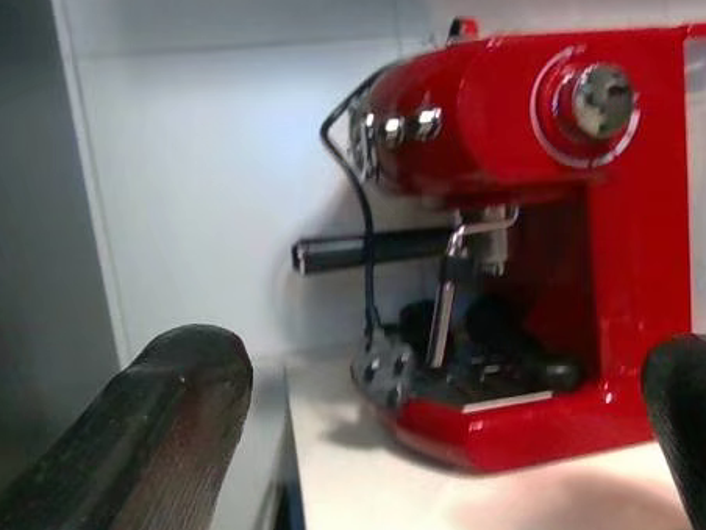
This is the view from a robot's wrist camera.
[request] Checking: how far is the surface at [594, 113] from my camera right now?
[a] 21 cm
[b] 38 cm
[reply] b
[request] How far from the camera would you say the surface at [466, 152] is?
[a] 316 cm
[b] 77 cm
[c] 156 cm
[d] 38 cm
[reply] d
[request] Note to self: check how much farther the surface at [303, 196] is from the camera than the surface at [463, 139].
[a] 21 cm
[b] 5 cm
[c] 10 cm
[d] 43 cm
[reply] a
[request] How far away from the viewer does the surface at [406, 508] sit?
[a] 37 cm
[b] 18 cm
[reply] a
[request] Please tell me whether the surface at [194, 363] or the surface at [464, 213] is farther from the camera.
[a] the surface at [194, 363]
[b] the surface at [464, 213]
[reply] b
